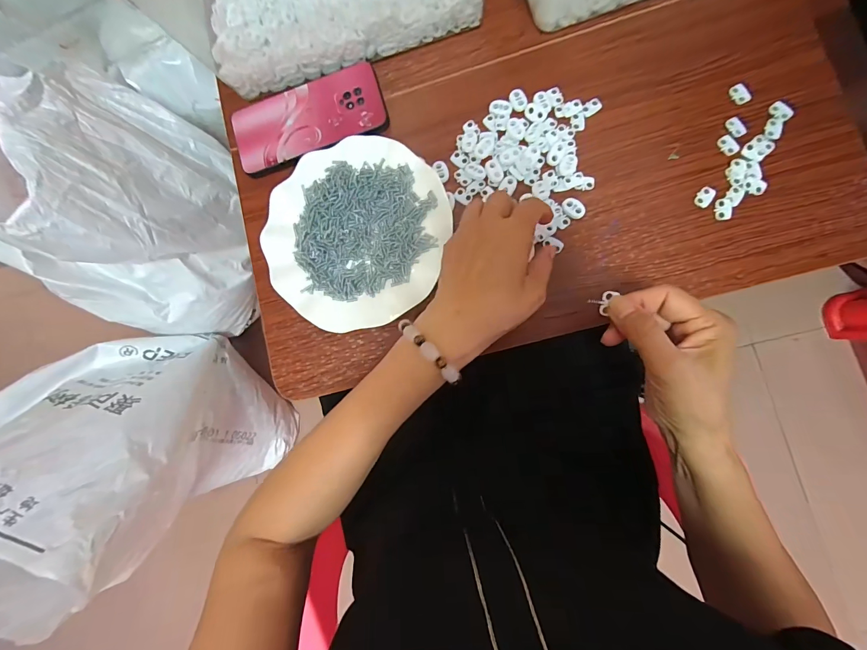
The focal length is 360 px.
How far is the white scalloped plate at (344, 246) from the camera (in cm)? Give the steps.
Edge pixels: (356, 135), (356, 330)
Actual span across the view ~ 19.1 cm
Apparent span = 330 - 135 = 195 px
Distance from the camera = focal length * actual span / apparent span = 360 * 19.1 / 195 = 35.3 cm
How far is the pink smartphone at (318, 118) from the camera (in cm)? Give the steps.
Edge pixels: (237, 145), (381, 92)
Actual span across the view ~ 16.3 cm
Apparent span = sqrt((381 - 237)**2 + (145 - 92)**2) = 153 px
Distance from the camera = focal length * actual span / apparent span = 360 * 16.3 / 153 = 38.4 cm
